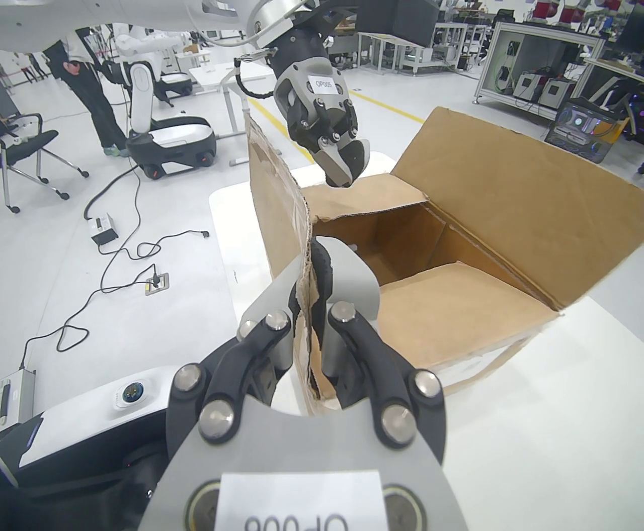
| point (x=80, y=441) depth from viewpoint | 49.4 cm |
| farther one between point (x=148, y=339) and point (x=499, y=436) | point (x=148, y=339) |
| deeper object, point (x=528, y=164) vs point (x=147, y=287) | point (x=147, y=287) |
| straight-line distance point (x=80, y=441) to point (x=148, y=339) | 57.9 cm |
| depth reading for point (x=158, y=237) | 146.8 cm |
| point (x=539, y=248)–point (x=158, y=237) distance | 171.1 cm |
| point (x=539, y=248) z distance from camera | 24.5 cm |
